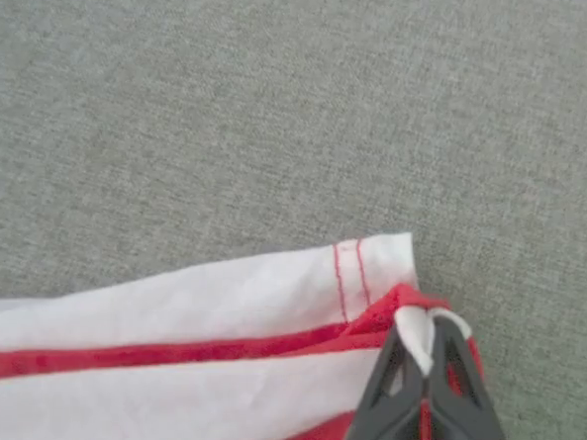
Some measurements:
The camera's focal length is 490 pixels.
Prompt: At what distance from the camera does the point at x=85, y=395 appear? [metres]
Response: ~0.120 m

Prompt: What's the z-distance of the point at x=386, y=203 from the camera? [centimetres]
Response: ~13.6 cm

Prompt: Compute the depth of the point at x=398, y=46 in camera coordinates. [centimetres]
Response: ~15.6 cm

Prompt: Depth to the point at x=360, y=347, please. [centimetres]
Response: ~11.1 cm

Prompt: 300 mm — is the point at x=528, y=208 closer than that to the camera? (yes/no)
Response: yes

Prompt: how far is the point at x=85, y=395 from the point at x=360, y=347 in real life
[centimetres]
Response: ~6.2 cm

